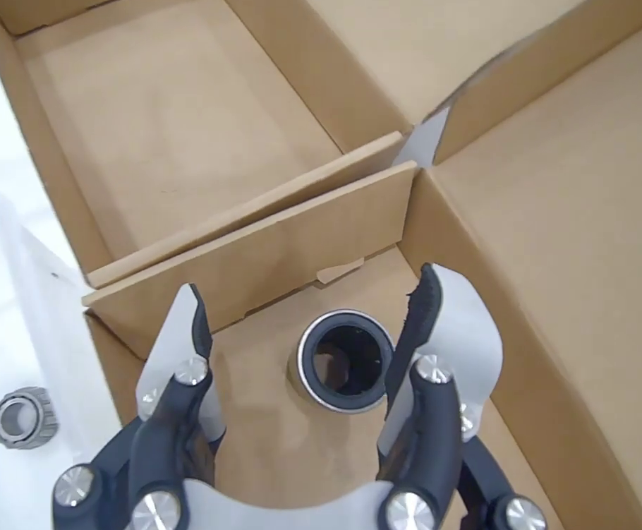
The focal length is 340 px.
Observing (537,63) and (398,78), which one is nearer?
(537,63)

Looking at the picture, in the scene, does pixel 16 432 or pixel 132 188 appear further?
pixel 132 188

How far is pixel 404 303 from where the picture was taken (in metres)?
0.244

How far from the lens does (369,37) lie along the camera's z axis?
23.9cm

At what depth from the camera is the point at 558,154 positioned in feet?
0.578

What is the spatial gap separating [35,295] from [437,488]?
0.163 meters

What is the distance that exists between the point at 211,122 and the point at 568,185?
254 millimetres

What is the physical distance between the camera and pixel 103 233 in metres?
0.237

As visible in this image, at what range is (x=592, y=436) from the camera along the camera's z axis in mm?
166

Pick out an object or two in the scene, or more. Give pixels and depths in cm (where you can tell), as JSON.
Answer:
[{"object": "dark sleeve", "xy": [343, 367]}, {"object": "cardboard box", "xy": [281, 260], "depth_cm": 20.6}]

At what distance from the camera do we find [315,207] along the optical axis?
0.192m

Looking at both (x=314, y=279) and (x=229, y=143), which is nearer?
(x=314, y=279)

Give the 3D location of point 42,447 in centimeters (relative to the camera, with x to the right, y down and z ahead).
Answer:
(-17.7, 11.5, 18.8)

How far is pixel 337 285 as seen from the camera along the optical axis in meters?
0.244

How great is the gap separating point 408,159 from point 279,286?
0.115 meters

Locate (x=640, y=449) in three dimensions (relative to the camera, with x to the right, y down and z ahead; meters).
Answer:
(0.157, 0.089, 0.155)

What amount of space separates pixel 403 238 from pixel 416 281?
0.033 metres

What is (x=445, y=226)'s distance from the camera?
0.684 ft
